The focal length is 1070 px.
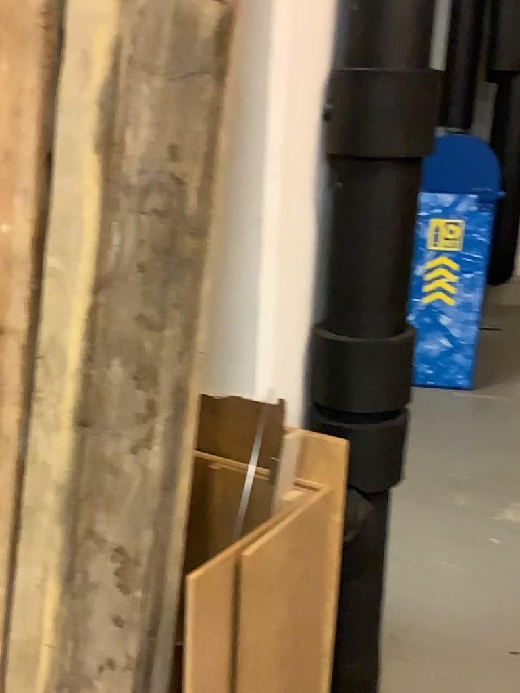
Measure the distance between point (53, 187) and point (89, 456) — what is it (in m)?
0.43

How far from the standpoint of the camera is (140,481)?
1678mm

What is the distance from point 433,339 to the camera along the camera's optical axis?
475 cm

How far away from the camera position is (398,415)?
213 cm

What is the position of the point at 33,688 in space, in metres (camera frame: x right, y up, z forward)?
(-0.39, -0.58, 1.79)

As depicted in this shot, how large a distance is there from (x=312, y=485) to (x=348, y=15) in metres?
0.84

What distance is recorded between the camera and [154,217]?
159 cm

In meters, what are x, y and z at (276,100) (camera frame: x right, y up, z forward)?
(0.03, 0.43, 1.93)

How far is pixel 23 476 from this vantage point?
5.78 ft

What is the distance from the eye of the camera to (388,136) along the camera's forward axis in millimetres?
1950

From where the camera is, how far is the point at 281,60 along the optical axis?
1.93m

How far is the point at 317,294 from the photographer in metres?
2.03

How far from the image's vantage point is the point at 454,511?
355 cm

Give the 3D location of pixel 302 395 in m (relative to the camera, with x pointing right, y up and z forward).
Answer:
(0.08, -0.09, 2.04)
